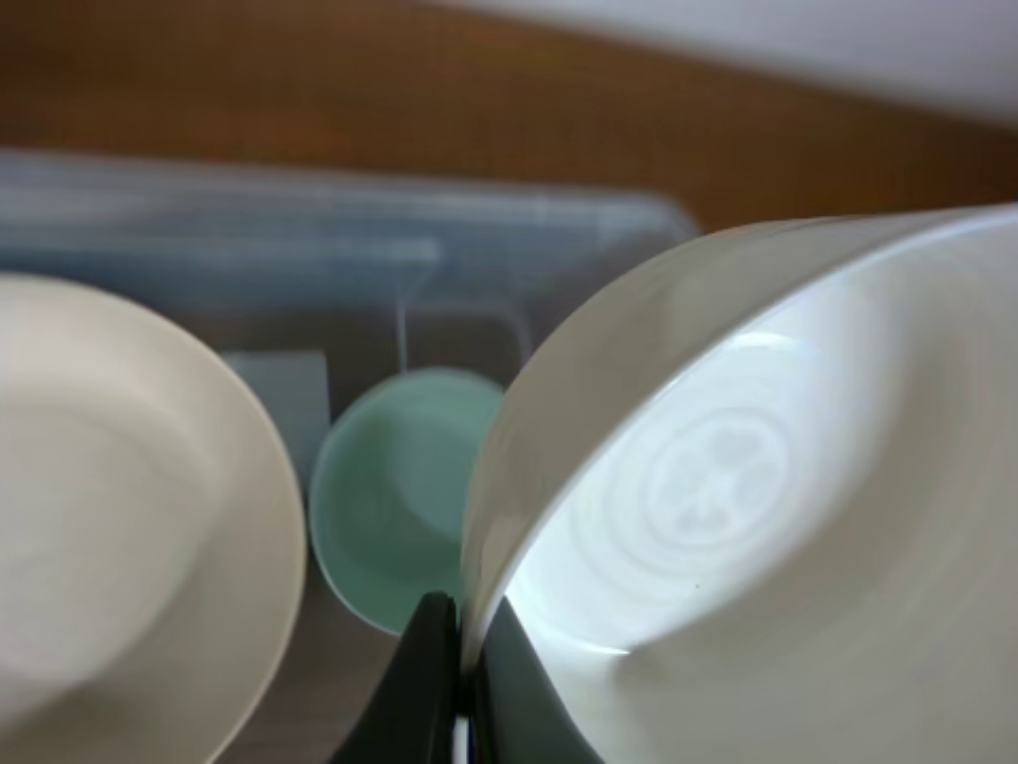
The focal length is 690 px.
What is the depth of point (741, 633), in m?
0.150
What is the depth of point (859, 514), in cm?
14.7
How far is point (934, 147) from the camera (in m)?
0.543
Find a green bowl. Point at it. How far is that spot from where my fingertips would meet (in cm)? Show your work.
Where the fingertips would meet: at (464, 627), depth ~ 9.5 cm
Green bowl: at (399, 448), depth ~ 32.9 cm
Ahead = object depth - fingertip depth = 32.9 - 9.5 = 23.4 cm
Right of the fingertips ~ -3.3 cm
Down from the fingertips ~ -0.3 cm
Straight-line distance = sqrt(ahead**2 + right**2 + down**2) = sqrt(23.4**2 + (-3.3)**2 + (-0.3)**2) = 23.6 cm
